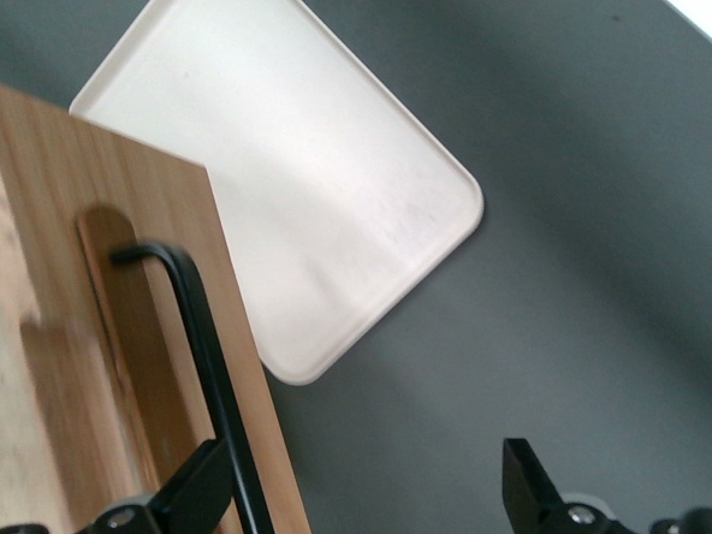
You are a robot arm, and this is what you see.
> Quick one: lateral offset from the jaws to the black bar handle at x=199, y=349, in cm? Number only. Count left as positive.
7.2
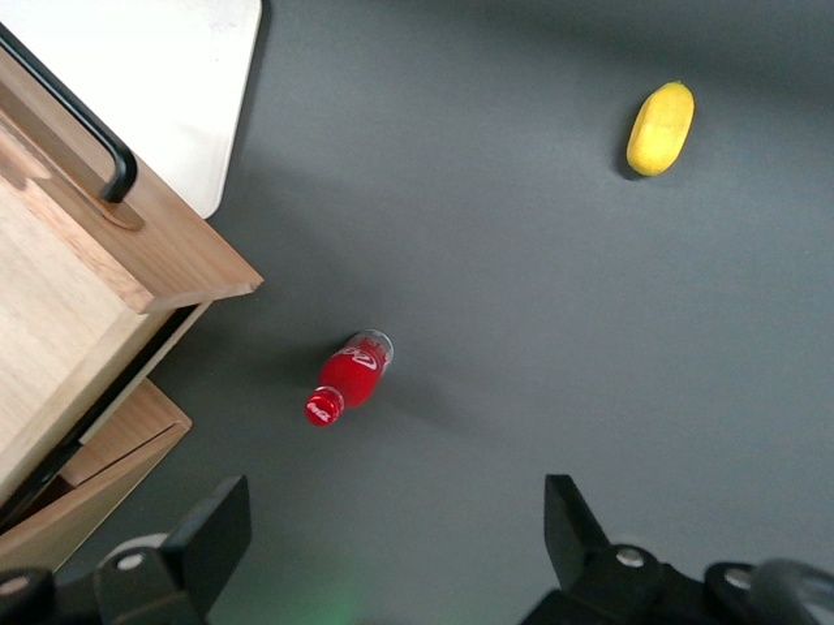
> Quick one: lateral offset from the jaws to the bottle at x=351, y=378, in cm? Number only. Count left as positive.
5.7
